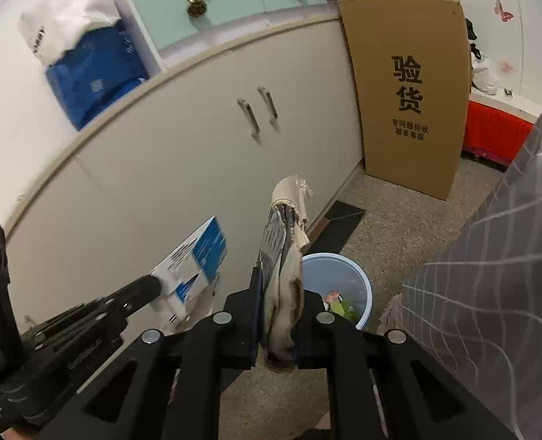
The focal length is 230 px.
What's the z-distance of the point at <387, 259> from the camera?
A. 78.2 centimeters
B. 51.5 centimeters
A
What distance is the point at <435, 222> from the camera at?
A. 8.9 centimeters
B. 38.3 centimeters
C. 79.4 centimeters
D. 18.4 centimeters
C
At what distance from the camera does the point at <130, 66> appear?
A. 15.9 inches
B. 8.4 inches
A
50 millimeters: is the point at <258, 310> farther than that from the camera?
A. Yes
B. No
A
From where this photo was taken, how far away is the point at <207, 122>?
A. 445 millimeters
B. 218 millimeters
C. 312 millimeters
A
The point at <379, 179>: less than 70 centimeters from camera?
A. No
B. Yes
A
